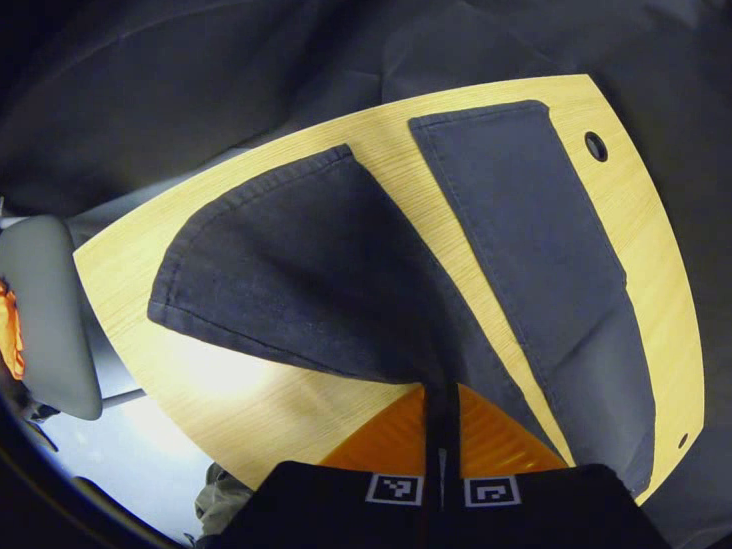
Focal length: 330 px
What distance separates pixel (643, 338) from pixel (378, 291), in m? 0.473 m
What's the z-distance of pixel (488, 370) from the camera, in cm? 29.1 cm
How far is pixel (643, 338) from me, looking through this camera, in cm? 37.8 cm
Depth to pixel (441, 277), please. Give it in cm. 29.1 cm
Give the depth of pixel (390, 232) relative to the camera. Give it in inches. 11.0 in
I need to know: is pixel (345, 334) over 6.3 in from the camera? yes
